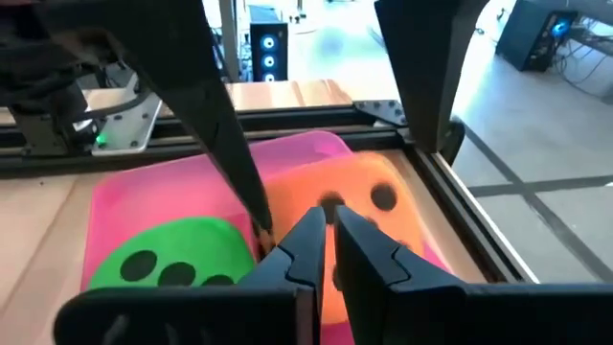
> Calculate the distance from the green die located at (x=177, y=259) to the surface at (x=144, y=317). Measure in cm.
12.9 cm.
> I'm trying to tell which is farther from the camera, the surface at (x=381, y=61) or the surface at (x=210, y=225).
The surface at (x=381, y=61).
> How far into the scene is the green die located at (x=177, y=259), counting from the camera? Measure in cm.
15.5 cm.
> Distance from camera to the surface at (x=381, y=22): does it exceed 20 cm? (yes/no)
No.
> Determine whether the surface at (x=144, y=317) is located at a distance greater than 2 cm from the camera. (yes/no)
Yes.
> Which object, the surface at (x=466, y=271) or the surface at (x=563, y=90), has more distance to the camera?
The surface at (x=563, y=90).
> What's the distance from my viewpoint to the surface at (x=80, y=96)? Measure in cm.
30.2 cm.
> What is the distance between the surface at (x=80, y=96) and the surface at (x=381, y=61), measured point to point? Measure in cm.
266.3 cm.
